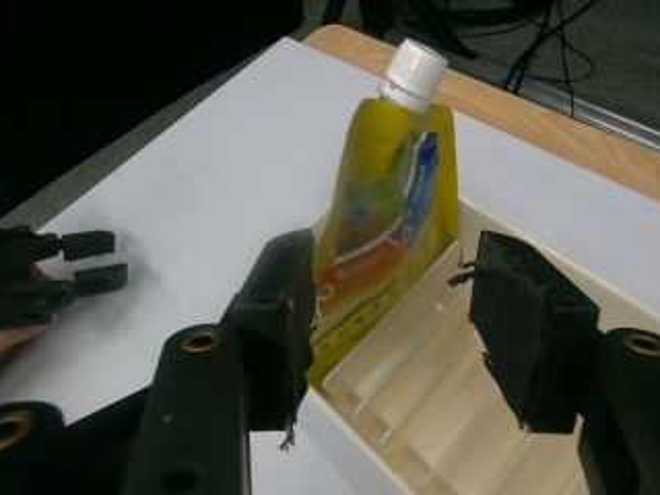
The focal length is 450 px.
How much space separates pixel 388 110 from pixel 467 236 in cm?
14.1

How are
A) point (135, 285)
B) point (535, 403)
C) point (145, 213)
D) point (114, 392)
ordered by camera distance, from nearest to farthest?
point (535, 403) < point (114, 392) < point (135, 285) < point (145, 213)

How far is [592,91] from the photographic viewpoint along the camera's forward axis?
4.019 feet

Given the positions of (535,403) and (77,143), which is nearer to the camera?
(535,403)

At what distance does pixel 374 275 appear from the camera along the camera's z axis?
22.1 cm

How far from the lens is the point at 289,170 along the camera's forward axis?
1.424 ft

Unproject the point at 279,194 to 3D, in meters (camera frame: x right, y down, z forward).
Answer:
(-0.047, -0.049, 0.421)

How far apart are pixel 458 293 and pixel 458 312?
0.047 feet

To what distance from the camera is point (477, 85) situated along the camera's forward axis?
0.469 meters

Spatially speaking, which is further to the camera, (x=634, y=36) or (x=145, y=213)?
(x=634, y=36)

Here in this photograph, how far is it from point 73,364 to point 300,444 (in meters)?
0.207

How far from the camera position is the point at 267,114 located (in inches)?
18.99

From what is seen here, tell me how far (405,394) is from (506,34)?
1.477 metres

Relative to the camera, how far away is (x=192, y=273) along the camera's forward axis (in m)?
0.396

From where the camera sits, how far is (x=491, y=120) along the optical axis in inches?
17.21

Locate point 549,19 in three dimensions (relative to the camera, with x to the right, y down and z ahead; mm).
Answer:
(714, -740, 1415)

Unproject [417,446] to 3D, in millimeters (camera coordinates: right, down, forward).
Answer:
(56, 127, 283)

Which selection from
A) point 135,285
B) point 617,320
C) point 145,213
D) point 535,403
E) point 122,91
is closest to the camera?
point 535,403

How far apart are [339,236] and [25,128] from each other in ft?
4.211

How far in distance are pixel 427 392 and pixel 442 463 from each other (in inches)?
1.72

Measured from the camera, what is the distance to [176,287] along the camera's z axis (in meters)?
0.392

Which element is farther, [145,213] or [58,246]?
[145,213]

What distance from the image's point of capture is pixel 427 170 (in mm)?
211
